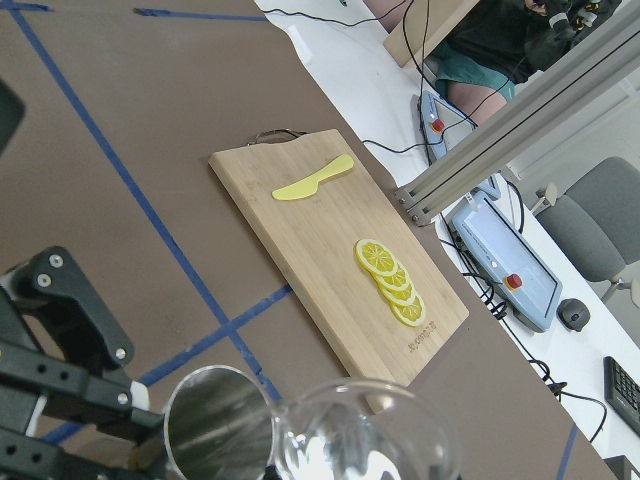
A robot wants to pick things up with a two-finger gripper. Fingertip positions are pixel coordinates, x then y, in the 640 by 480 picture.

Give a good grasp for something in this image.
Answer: [[374, 371], [376, 406]]

